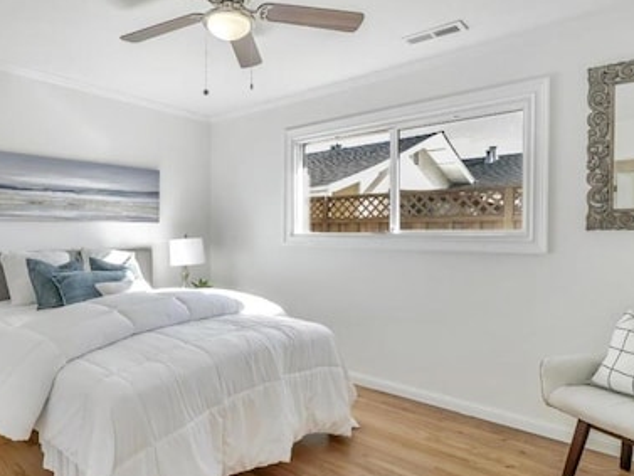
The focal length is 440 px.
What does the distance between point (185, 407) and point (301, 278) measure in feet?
7.59

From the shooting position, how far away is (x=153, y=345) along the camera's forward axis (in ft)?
6.69

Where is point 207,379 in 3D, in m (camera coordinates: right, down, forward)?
(-0.50, 0.63, 1.92)

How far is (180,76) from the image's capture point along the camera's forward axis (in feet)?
11.3

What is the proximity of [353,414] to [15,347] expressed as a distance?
2.17 m

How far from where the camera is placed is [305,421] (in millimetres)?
2429

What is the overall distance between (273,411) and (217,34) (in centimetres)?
188

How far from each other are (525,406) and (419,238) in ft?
4.17

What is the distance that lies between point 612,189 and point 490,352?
1216 millimetres

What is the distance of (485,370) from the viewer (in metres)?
3.14

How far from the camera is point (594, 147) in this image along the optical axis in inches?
109

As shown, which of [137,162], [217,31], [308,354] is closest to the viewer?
[217,31]

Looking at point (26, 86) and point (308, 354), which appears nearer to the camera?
point (308, 354)

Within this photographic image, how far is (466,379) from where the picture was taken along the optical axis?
3.21 meters

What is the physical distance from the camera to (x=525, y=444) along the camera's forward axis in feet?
9.20

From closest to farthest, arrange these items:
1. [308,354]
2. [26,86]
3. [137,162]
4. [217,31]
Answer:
1. [217,31]
2. [308,354]
3. [26,86]
4. [137,162]

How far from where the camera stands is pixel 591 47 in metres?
2.80

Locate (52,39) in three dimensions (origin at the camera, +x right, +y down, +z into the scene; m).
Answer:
(-1.72, -1.29, 2.64)

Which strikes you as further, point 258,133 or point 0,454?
point 258,133

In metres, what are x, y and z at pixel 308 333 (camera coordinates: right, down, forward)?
(-0.07, 0.55, 2.54)

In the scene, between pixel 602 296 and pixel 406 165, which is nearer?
pixel 602 296

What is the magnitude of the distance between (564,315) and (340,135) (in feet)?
6.95

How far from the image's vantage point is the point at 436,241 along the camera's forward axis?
10.9 ft
